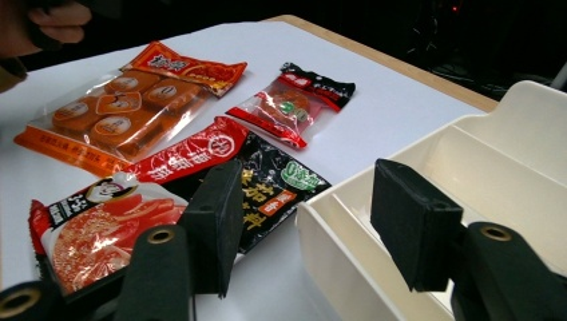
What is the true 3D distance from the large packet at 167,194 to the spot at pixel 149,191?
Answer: 15 mm
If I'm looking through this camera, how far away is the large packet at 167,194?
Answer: 236 mm
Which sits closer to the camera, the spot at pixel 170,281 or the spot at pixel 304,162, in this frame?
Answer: The spot at pixel 170,281
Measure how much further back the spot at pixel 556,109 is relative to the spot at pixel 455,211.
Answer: 158 mm
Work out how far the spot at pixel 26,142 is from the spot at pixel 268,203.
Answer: 302 mm
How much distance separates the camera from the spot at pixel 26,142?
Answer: 332 mm
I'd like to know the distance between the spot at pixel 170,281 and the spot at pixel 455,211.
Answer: 65 mm
